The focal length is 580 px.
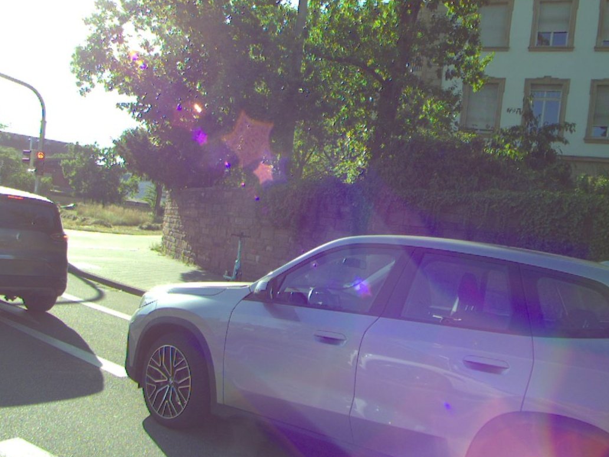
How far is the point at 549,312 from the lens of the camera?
3.12 metres

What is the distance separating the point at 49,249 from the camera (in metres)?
7.55

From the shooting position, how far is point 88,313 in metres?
8.75

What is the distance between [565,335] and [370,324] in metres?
1.06

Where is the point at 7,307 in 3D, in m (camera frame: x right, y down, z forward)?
(-4.32, 1.10, 8.31)

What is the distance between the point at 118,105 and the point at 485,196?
13352mm

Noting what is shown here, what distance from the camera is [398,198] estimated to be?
11.6 metres

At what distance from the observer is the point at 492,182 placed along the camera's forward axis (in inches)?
432

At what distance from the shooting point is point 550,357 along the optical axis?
2.94m

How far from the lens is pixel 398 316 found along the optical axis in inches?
137

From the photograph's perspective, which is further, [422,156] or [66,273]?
[422,156]

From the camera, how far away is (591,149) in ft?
94.7

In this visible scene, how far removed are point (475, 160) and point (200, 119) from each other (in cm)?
1183

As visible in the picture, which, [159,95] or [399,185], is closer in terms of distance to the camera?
[399,185]

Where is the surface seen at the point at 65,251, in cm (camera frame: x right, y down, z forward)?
(-324, 31, 779)

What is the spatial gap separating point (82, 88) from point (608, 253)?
41.4ft

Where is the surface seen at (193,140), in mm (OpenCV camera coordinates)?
(-3537, -2698, 18508)

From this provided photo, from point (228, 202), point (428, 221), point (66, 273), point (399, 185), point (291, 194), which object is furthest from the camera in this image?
point (228, 202)

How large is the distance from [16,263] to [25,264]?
0.14 meters

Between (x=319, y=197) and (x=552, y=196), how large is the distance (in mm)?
5050

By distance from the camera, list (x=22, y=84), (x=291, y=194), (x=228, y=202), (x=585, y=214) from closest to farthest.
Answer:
1. (x=585, y=214)
2. (x=291, y=194)
3. (x=228, y=202)
4. (x=22, y=84)

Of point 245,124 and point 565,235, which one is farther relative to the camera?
point 245,124

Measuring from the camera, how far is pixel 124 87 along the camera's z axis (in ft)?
62.2
